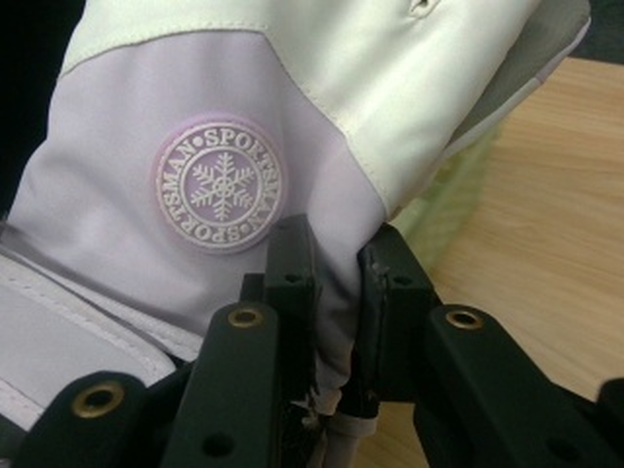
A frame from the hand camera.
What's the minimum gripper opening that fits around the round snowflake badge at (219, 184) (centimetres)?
My estimate is 2.7 centimetres.
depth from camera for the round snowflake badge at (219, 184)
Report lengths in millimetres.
The round snowflake badge at (219, 184) sits about 91 millimetres away.
